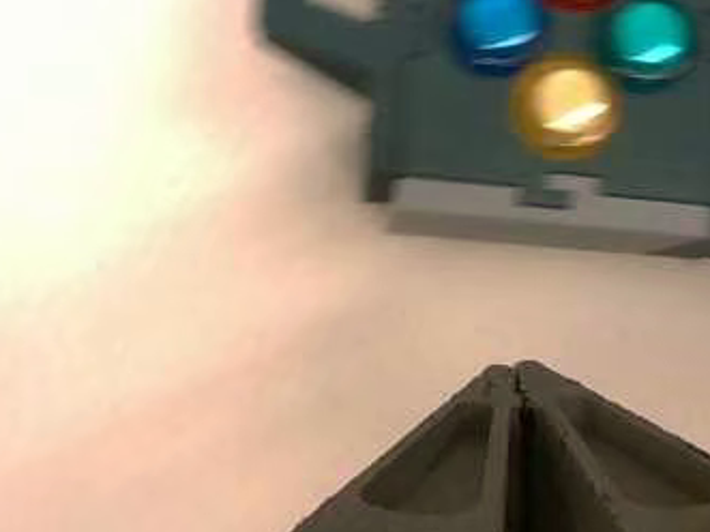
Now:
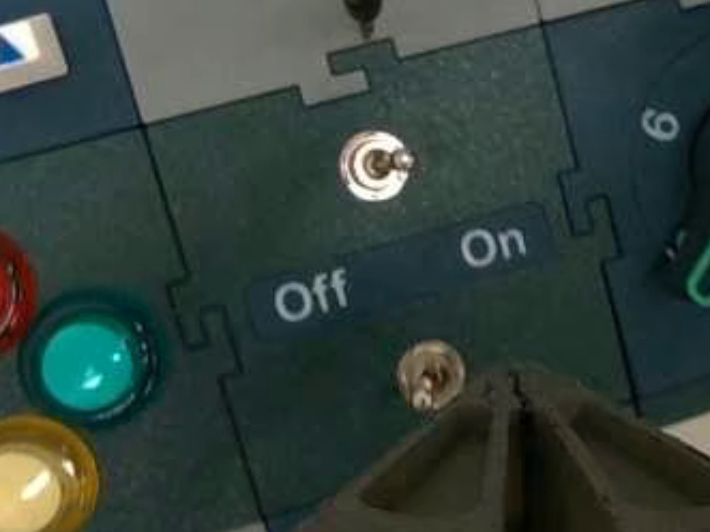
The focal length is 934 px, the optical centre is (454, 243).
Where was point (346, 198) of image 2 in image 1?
out of view
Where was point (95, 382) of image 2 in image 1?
[653, 46]
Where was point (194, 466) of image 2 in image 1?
[680, 145]
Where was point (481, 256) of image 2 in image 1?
out of view
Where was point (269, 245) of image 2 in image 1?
out of view
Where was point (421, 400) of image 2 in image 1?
out of view
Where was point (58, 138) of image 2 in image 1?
out of view
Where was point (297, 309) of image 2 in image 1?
out of view
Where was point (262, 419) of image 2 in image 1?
out of view
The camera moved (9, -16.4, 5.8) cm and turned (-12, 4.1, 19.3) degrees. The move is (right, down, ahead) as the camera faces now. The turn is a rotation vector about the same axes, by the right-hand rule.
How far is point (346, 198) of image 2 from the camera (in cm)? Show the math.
In image 1: out of view, so can't triangulate
Depth ≈ 22.7 cm
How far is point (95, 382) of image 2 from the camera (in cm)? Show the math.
In image 1: (653, 46)
Lens distortion: small
Corrected for the turn = (653, 46) rotated by (12, -4.1, -19.3) degrees = (482, -213)
Parallax in y = -213 − 382 = -595 px
Pixels from centre = -213 − 243 = -456 px
Depth = (focal length × move down − pixels from centre × move ahead) / parallax = (934 × (-16.4) − (-456) × 5.8) / (-595) = (-15317.6 − (-2644.8)) / (-595) = -12672.8 / (-595) = 21.3 cm
